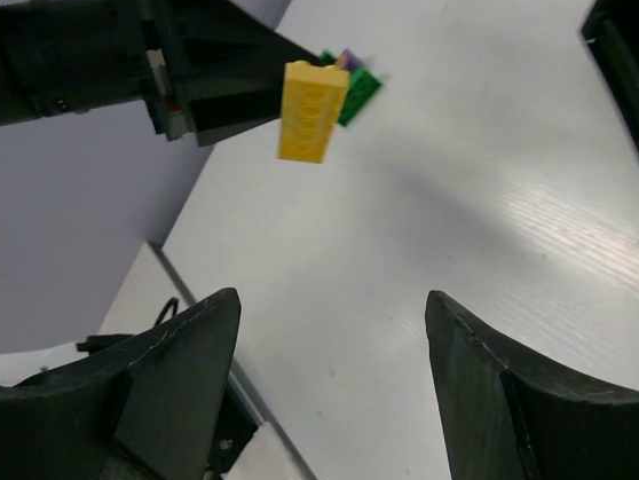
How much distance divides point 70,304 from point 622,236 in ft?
2.464

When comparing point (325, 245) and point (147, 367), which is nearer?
point (147, 367)

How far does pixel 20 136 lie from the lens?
58.6cm

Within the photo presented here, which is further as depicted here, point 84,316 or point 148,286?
point 84,316

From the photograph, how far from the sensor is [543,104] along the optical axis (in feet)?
1.154

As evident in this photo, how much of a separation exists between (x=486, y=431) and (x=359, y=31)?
524 mm

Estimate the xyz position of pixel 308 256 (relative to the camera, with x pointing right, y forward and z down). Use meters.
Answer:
(-0.011, 0.493, 0.018)

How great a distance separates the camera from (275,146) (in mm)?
581

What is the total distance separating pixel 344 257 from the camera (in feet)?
1.499

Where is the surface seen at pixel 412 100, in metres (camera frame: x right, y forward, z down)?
(0.093, 0.445, -0.140)

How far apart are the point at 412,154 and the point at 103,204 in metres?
0.484

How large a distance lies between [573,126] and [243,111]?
0.246m

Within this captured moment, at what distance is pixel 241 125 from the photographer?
28.3 cm

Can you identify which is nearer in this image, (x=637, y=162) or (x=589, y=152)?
(x=637, y=162)

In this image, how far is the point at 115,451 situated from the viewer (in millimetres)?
74

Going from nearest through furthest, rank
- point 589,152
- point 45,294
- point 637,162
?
point 637,162 → point 589,152 → point 45,294

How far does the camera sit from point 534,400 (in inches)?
2.40

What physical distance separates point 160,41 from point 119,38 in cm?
2.2

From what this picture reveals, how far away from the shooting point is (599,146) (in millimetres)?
315

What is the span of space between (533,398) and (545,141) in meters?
0.334

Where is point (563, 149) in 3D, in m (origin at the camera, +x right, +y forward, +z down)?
(0.187, 0.332, -0.069)

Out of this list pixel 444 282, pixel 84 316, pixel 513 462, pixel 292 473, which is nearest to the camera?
pixel 513 462

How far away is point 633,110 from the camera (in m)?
0.274
